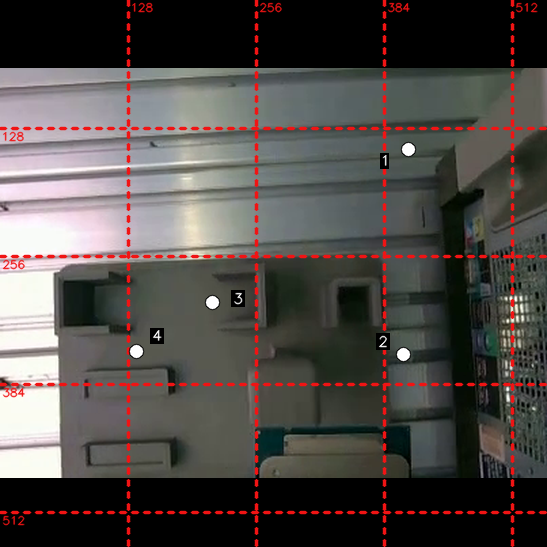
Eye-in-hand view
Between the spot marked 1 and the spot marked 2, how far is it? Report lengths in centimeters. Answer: 14.2
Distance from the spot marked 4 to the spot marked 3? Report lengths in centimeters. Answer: 6.0
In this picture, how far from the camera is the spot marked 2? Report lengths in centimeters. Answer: 36.1
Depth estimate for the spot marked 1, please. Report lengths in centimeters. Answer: 37.4
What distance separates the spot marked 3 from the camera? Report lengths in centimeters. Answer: 36.0
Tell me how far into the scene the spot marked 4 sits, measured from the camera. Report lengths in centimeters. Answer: 35.9
